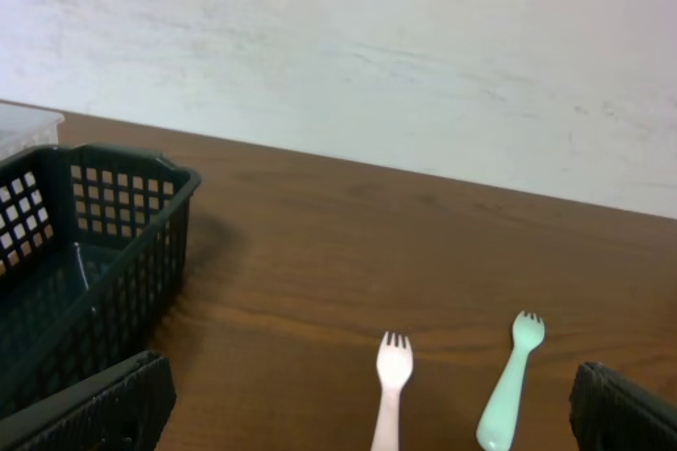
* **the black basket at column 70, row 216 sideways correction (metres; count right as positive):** -0.244
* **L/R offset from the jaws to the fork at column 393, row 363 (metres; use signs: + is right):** 0.017
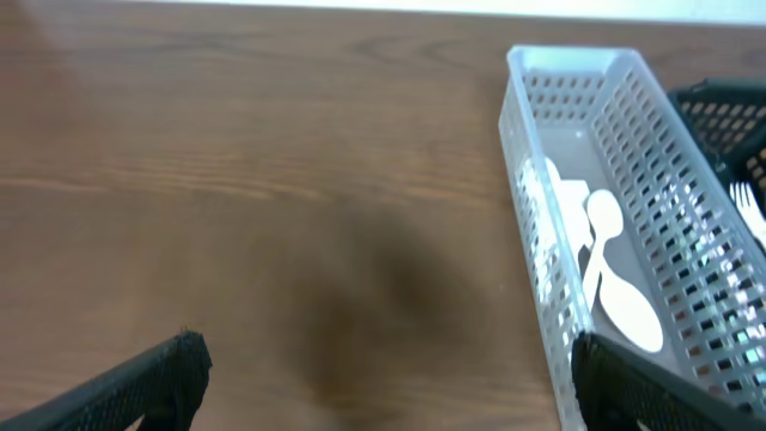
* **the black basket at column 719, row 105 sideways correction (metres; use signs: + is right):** 0.309
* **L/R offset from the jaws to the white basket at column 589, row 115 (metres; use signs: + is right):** 0.224
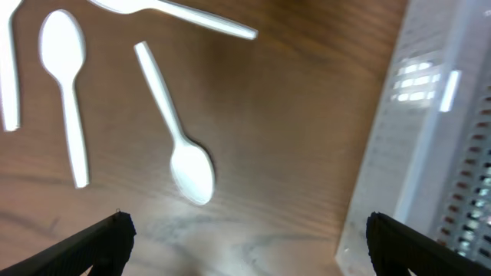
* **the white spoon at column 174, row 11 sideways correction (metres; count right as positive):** -0.070
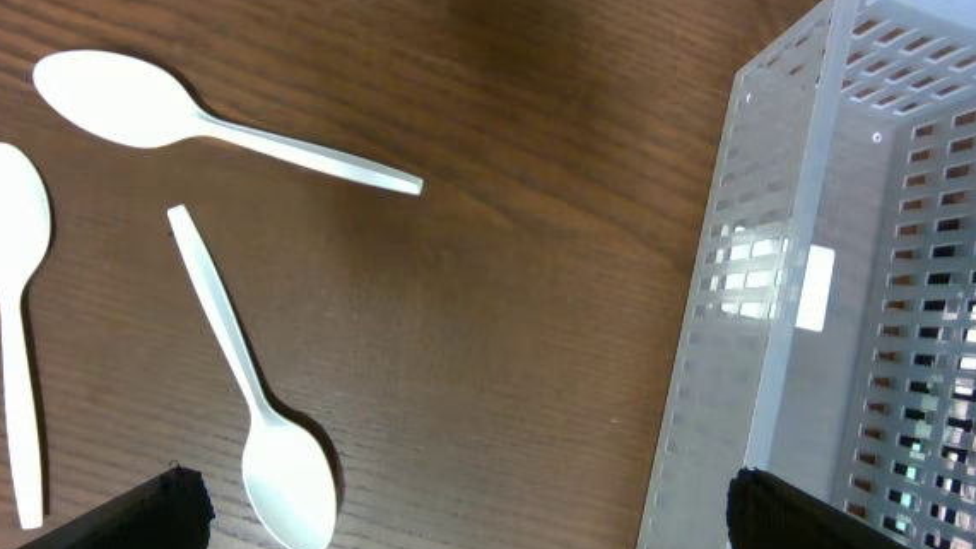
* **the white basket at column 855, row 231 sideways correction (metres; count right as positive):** 0.217
